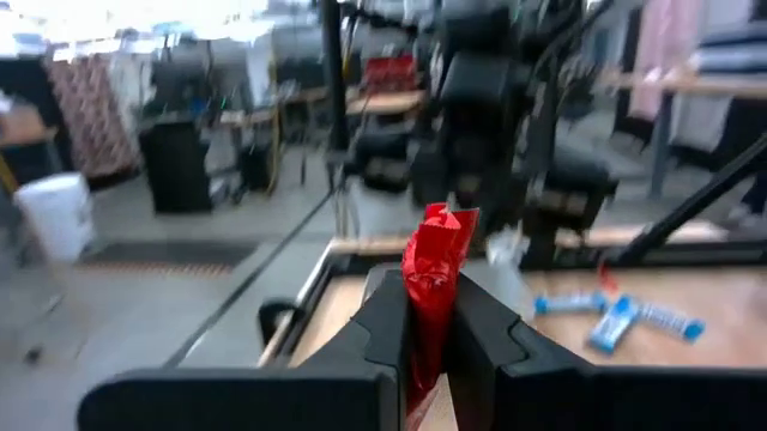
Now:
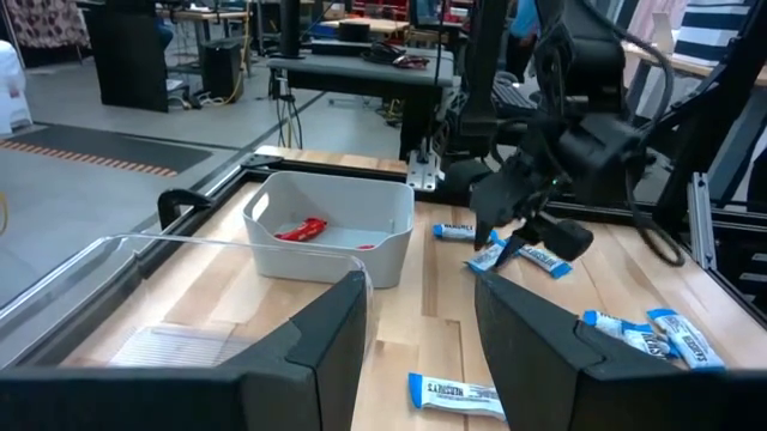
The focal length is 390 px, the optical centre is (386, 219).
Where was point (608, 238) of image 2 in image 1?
[724, 285]
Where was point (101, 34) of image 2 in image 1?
[153, 153]
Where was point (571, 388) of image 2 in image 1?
on the gripper
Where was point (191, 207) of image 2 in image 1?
[288, 318]
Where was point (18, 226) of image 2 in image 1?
[93, 344]
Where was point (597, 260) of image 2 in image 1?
[724, 309]
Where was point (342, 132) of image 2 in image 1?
[377, 205]
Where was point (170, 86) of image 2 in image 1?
[213, 189]
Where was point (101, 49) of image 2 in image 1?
[152, 167]
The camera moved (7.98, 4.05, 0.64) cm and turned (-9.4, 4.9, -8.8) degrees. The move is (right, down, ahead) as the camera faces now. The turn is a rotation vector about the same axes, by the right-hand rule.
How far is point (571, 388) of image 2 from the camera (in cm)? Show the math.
Match in image 1: it moves with the camera, so can't triangulate
Depth ~ 6.1 cm
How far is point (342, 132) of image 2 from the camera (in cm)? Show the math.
Match in image 1: (377, 205)
Lens distortion: small
Corrected for the turn = (377, 205) rotated by (9.4, -4.9, 8.8) degrees = (350, 136)
Parallax in x = 350 - 342 = 8 px, too small to triangulate
Depth ~ 347.8 cm
